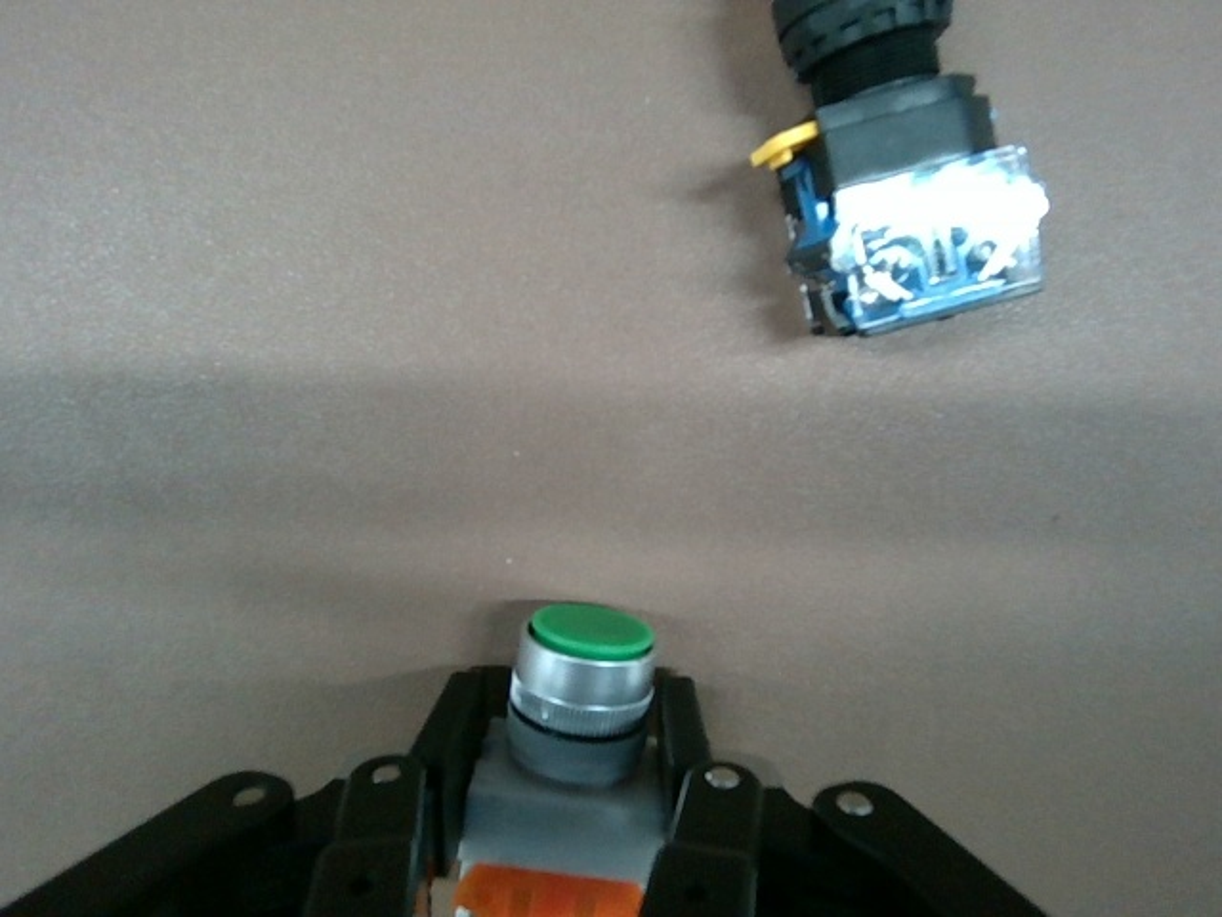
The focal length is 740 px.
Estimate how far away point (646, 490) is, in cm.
15.3
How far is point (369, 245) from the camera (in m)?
0.14
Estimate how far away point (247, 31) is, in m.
0.14
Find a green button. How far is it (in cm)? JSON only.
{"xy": [587, 631], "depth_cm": 13.9}
